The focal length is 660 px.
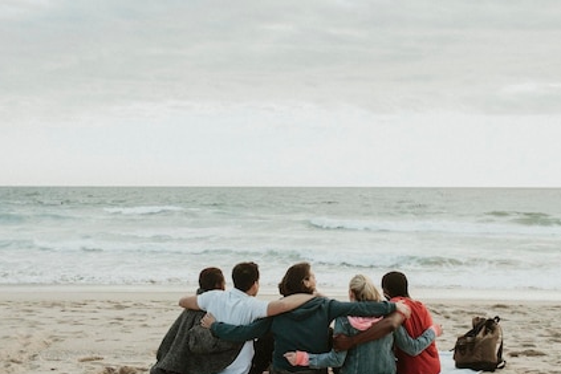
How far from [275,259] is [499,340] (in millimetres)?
13397

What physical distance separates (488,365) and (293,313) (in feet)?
6.92

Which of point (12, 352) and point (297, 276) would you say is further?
point (12, 352)

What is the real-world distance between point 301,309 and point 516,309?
635 cm

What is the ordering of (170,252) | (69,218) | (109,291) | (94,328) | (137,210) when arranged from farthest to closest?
(137,210)
(69,218)
(170,252)
(109,291)
(94,328)

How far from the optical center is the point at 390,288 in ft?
18.3

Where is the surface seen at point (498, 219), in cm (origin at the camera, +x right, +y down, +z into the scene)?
(1194, 180, 3633)

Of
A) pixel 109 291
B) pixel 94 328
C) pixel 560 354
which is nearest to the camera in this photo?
pixel 560 354

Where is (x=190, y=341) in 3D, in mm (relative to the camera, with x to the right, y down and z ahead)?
(-729, 1249, 5271)

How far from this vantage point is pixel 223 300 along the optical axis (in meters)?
5.15

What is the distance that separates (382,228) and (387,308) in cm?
2632

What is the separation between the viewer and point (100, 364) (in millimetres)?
6471

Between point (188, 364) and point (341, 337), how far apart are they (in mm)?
1268

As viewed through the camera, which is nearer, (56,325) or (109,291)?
(56,325)

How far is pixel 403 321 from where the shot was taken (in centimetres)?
533

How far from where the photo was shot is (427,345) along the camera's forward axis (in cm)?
552

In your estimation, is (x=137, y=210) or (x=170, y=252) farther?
(x=137, y=210)

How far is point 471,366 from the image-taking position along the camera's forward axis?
609 cm

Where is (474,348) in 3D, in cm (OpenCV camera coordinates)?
(179, 149, 611)

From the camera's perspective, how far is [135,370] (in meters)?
5.93

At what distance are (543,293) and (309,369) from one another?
30.1 feet

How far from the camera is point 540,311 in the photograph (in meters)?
10.2

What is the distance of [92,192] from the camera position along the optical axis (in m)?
70.6
